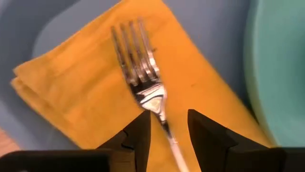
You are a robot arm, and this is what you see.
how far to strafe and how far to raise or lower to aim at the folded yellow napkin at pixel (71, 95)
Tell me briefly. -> I'd say 7.0 centimeters to the left and 1.2 centimeters up.
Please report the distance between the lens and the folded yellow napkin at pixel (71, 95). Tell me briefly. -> About 11.2 centimeters from the camera.
